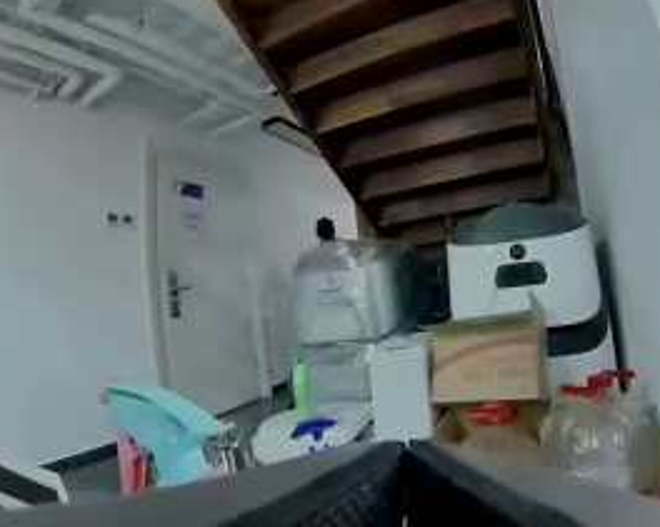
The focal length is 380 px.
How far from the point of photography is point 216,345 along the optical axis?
2.967 meters

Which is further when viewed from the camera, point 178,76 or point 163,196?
point 163,196

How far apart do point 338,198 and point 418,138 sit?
2429mm

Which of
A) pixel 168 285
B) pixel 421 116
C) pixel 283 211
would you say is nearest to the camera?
pixel 421 116

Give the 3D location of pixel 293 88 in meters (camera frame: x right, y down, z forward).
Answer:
(-0.213, -0.907, 1.899)

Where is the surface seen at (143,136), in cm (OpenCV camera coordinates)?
(-138.7, -91.2, 266.9)

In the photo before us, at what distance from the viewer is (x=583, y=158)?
1507 millimetres

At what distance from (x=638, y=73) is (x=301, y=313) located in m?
1.440

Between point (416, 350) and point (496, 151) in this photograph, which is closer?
point (416, 350)

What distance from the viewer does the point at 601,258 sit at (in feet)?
4.549

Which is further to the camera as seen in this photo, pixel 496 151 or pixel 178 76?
pixel 178 76

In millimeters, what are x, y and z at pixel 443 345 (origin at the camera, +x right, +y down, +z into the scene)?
(314, 235, 1012)

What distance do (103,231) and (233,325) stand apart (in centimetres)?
124.1

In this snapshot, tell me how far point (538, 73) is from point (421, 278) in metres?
1.117

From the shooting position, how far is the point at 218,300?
3.054 meters

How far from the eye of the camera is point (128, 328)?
2436mm

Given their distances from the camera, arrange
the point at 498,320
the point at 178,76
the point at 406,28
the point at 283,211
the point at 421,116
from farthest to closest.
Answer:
the point at 283,211 > the point at 178,76 > the point at 421,116 > the point at 406,28 > the point at 498,320

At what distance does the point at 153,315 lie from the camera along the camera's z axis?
2.591 meters

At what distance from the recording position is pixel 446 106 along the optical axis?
6.027 ft

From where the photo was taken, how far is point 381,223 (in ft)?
8.605

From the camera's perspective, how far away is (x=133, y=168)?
8.534 feet

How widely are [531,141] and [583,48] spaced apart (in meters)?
0.992

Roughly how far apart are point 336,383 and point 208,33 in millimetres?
2277
